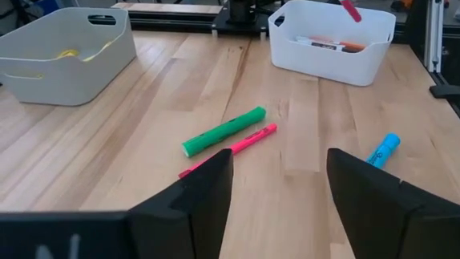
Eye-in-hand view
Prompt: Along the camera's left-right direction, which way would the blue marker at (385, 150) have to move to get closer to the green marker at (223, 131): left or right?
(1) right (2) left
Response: (2)

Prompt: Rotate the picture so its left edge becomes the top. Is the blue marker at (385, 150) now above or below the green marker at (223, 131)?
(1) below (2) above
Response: (1)

